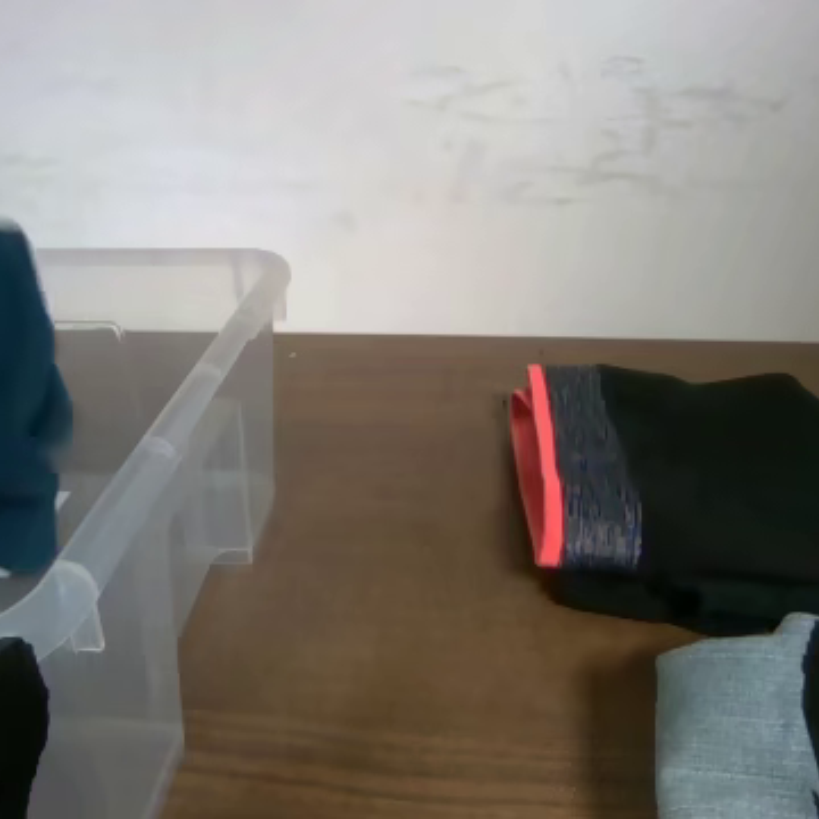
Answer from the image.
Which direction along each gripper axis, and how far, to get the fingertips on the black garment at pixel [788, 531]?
18.8cm to the right, 13.0cm down, 22.6cm forward.
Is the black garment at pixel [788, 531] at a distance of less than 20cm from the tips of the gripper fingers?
No.
